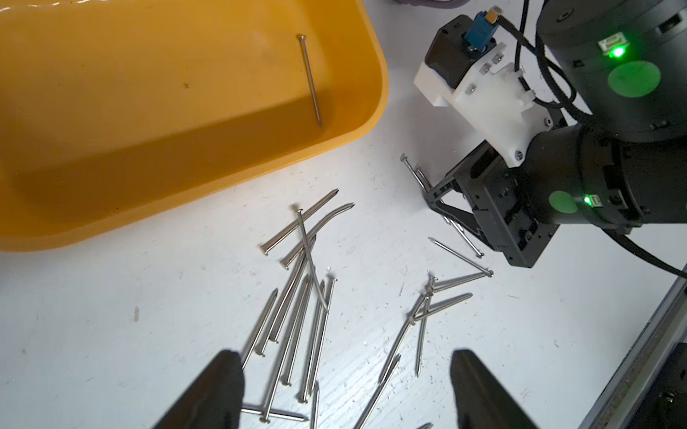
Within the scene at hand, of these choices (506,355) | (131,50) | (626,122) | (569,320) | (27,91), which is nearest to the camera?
(626,122)

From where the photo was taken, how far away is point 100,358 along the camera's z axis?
20.1cm

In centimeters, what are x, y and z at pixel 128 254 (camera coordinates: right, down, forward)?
(-13.1, 2.2, 21.1)

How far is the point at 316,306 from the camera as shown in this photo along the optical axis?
25.5cm

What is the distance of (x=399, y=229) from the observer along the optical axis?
292 millimetres

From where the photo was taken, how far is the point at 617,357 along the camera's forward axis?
0.39m

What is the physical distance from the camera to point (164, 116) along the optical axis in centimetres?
22.3

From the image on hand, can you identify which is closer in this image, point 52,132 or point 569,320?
point 52,132

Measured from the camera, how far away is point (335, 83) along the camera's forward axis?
272 millimetres

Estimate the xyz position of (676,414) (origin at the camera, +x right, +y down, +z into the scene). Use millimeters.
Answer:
(361, 200, 379)

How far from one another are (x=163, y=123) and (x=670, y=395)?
578mm

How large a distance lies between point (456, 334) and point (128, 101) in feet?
1.00

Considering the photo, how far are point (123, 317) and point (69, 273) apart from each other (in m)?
0.04

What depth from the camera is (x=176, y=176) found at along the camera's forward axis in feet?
0.73

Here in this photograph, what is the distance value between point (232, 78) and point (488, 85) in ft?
0.59

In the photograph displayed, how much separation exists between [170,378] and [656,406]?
49.9 cm

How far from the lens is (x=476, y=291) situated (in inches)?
12.56

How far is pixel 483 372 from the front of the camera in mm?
86

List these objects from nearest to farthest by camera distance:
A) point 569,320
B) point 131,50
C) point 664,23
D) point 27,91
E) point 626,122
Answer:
point 664,23, point 626,122, point 27,91, point 131,50, point 569,320

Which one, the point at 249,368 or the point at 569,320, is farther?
the point at 569,320

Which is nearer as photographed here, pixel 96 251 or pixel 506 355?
pixel 96 251

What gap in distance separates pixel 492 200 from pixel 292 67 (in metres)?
0.18

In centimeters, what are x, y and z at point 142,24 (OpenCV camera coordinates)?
(-14.0, -12.4, 22.2)
